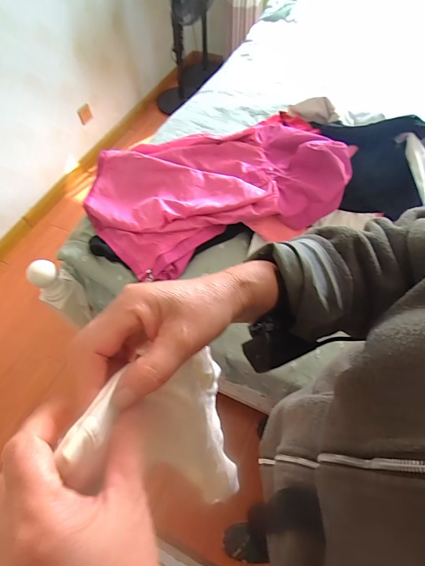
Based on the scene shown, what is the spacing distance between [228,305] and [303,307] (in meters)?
0.069

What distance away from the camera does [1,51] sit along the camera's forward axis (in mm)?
1204

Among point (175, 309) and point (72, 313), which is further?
point (72, 313)

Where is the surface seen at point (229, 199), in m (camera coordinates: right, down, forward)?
(0.043, -0.215, 0.818)

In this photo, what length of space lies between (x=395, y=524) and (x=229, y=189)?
2.461 ft

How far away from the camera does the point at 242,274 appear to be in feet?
0.816

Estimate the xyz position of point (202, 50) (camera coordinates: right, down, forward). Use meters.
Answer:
(-0.068, -1.524, 2.072)

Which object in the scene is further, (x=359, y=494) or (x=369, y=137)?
(x=369, y=137)

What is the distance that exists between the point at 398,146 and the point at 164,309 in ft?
2.985

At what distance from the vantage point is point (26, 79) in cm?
131.1

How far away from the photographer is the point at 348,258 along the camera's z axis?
28.6cm

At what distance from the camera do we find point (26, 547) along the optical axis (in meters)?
0.133

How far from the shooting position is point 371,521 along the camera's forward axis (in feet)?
0.648

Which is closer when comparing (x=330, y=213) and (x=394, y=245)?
(x=394, y=245)

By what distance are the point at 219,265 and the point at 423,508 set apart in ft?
2.255

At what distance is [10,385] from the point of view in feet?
4.074

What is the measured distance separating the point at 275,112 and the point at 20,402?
139.3 centimetres

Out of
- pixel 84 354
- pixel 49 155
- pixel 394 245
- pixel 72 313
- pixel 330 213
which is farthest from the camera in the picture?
pixel 49 155

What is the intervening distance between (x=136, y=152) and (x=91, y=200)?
18.6 cm

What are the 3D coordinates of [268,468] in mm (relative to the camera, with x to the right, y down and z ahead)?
(79, 261, 464)

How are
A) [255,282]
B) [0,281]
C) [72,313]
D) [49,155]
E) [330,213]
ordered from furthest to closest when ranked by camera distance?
[49,155] → [0,281] → [72,313] → [330,213] → [255,282]

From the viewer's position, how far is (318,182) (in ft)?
2.648

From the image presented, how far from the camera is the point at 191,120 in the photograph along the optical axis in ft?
3.328
